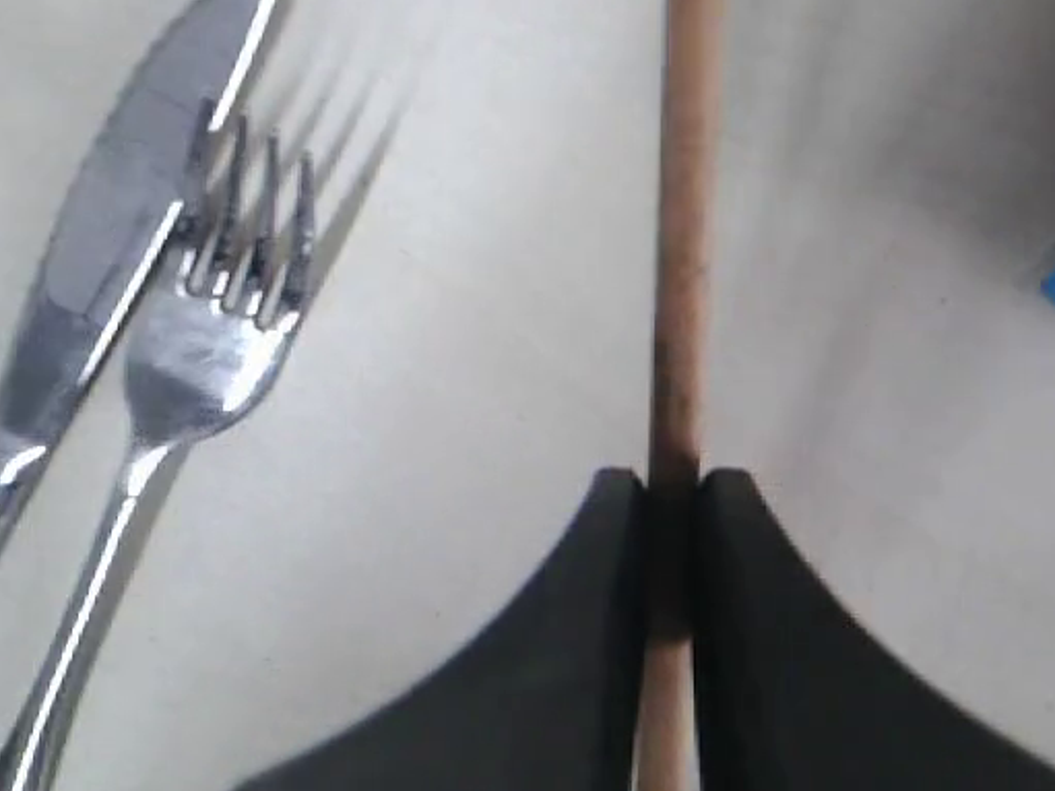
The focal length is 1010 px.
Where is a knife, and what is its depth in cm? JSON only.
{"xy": [122, 205], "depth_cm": 17.6}
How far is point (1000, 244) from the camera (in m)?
0.17
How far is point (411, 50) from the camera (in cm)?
16.9
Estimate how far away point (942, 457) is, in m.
0.19
